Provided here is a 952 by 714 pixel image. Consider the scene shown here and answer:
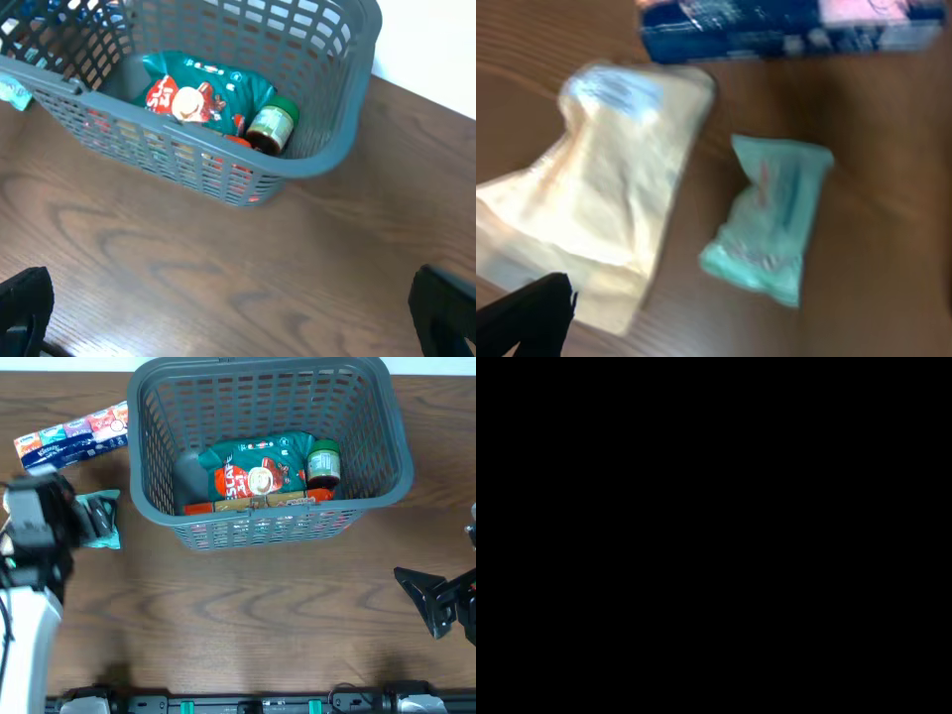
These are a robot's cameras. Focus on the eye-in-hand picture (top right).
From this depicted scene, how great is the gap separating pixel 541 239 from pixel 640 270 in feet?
0.267

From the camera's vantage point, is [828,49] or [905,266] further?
[828,49]

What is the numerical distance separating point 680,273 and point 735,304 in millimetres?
52

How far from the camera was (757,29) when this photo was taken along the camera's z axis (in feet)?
0.909

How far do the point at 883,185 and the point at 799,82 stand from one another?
12.5 centimetres

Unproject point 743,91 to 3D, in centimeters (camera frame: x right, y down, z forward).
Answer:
(2.9, -8.4, 31.2)

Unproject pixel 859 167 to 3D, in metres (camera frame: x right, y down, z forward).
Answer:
(0.132, -0.009, 0.286)

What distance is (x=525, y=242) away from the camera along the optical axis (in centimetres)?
25.7

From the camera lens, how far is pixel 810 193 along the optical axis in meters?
0.243

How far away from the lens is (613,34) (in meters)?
0.337

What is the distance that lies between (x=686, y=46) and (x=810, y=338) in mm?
271

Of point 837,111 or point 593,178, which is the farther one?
point 837,111

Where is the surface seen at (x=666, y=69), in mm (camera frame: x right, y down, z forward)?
(-42, -96, 286)

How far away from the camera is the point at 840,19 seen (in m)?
0.267

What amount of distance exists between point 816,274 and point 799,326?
0.144 feet

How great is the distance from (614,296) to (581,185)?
0.293 feet

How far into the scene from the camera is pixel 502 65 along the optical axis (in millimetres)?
334

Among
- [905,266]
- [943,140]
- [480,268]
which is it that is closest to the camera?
[480,268]

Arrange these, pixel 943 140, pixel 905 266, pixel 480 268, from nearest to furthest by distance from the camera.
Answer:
pixel 480 268, pixel 905 266, pixel 943 140

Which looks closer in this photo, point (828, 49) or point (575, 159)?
point (575, 159)

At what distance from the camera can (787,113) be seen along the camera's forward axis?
30.4cm

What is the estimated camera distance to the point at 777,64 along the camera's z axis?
31.8 centimetres

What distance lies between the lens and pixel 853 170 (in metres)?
0.286
